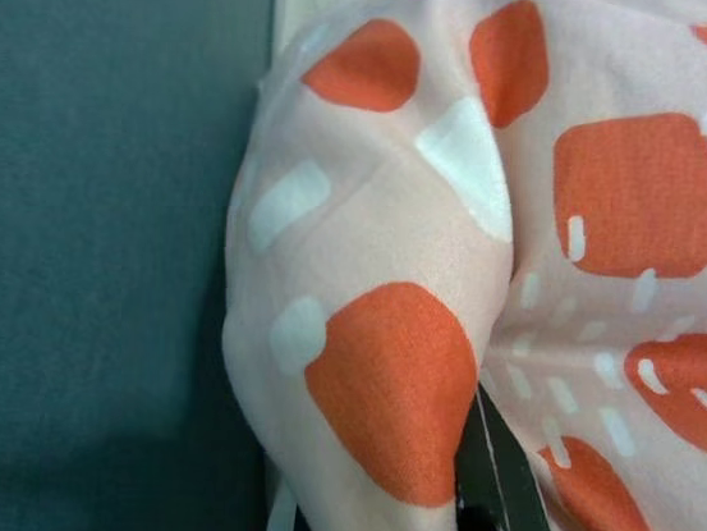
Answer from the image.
the surface at x=584, y=484 distance from lens (cm) = 9.1
the surface at x=353, y=3 z-depth (cm) = 10.1
the surface at x=499, y=174 observed depth (cm) = 7.8
range to the surface at x=568, y=367 (cm) = 10.3
distance between the surface at x=584, y=484 and the surface at x=353, y=3 (cm) = 10.0
